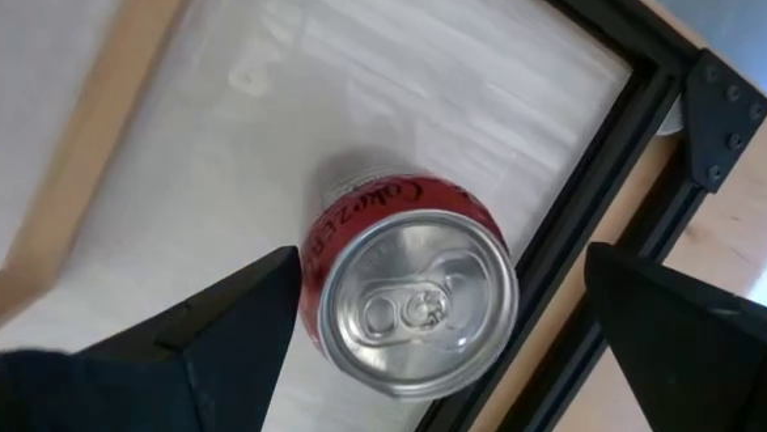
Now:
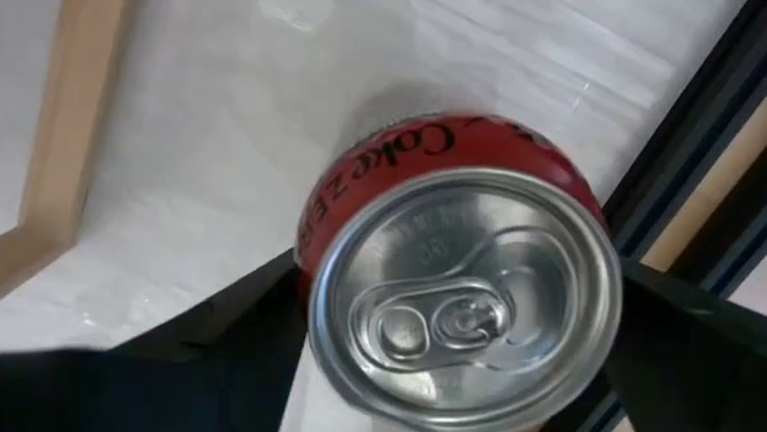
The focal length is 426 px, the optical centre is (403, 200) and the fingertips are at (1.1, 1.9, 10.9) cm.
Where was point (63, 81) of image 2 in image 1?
[75, 144]
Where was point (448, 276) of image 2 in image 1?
[411, 278]
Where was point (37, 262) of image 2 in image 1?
[13, 308]
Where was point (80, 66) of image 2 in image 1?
[94, 131]
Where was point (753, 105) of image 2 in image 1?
[624, 176]
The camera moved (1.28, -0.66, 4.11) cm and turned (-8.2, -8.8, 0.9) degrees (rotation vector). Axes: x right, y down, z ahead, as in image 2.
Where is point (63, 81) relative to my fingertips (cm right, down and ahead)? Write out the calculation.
In image 1: (75, 144)
Lens distortion: small
With the camera's turn undone = (75, 144) rotated by (8.2, 8.8, -0.9) degrees = (161, 93)
Parallax in x = 161 - 63 = 98 px
Pixels from centre = 161 - 403 = -242 px
Depth = (focal length * move right - pixels from centre * move ahead) / parallax = (426 * 1.28 - (-242) * 4.11) / 98 = (545.28 - (-994.62)) / 98 = 1539.9 / 98 = 15.7 cm
Right of the camera: about -12.7 cm
Down from the camera: about -4.4 cm
Offset = (right, down, depth) - fingertips = (-12.7, -4.4, 15.7) - (1.1, 1.9, 10.9) = (-13.8, -6.3, 4.8) cm
Between the fingers? no
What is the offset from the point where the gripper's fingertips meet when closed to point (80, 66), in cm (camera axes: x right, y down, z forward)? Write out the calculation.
In image 1: (94, 131)
Lens distortion: small
With the camera's turn undone = (94, 131) rotated by (8.2, 8.8, -0.9) degrees = (175, 80)
Parallax in x = 175 - 80 = 95 px
Pixels from centre = 175 - 403 = -228 px
Depth = (focal length * move right - pixels from centre * move ahead) / parallax = (426 * 1.28 - (-228) * 4.11) / 95 = (545.28 - (-937.08)) / 95 = 1482.36 / 95 = 15.6 cm
Right of the camera: about -12.0 cm
Down from the camera: about -5.0 cm
Offset = (right, down, depth) - fingertips = (-12.0, -5.0, 15.6) - (1.1, 1.9, 10.9) = (-13.1, -6.9, 4.7) cm
Between the fingers? no
